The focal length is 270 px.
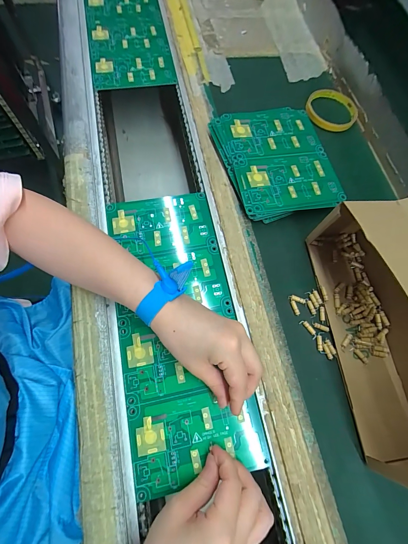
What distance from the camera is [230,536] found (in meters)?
0.209

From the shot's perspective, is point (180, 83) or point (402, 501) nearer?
point (402, 501)

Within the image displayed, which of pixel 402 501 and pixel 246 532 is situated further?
pixel 402 501

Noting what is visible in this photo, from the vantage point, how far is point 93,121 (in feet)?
1.365

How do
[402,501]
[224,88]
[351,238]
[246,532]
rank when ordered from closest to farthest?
[246,532] → [402,501] → [351,238] → [224,88]

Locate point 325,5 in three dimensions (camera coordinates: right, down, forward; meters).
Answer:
(0.215, -0.473, 0.480)

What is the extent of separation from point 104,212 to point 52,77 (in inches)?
68.00

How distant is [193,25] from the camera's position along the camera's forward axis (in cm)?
50.9

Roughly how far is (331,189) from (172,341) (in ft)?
0.962

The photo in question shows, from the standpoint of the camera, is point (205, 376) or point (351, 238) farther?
point (351, 238)

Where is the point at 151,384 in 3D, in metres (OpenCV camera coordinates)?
(-0.058, 0.123, 0.296)

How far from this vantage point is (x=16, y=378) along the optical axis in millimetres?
365

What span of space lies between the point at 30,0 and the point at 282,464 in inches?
117.71

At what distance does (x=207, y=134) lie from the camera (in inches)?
15.99

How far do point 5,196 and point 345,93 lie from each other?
20.77 inches

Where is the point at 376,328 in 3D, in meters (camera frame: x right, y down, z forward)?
(0.197, 0.065, 0.311)

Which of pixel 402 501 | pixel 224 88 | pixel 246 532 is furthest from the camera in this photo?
pixel 224 88

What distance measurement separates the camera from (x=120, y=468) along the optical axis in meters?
0.261

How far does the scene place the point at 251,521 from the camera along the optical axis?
22.6 centimetres

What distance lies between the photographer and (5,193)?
10.18 inches

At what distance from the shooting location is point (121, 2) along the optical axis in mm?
549

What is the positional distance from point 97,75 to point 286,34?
0.359m

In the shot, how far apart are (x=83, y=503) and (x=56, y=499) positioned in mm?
149
